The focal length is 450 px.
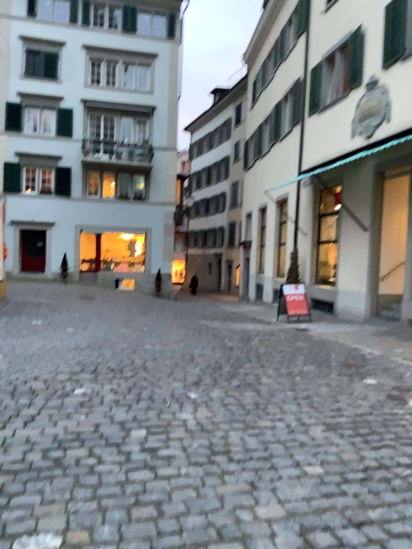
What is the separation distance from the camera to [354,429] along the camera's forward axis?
384 cm

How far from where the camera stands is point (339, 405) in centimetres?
453

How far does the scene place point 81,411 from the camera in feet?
12.6

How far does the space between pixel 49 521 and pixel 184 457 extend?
3.45 feet

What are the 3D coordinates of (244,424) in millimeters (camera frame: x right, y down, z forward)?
(332, 1313, 3818)

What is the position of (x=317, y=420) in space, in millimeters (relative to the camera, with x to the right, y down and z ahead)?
(1000, 1351, 4039)

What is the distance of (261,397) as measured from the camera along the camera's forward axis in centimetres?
472

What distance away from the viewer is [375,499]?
2.63 m

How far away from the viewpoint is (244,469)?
293 cm

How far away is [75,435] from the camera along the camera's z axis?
333cm

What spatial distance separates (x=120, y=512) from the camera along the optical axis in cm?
235

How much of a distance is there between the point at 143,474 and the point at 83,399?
1.60 meters

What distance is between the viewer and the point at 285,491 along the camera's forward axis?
267 cm

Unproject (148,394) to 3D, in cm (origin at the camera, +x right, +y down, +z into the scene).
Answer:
(-56, 125, 448)
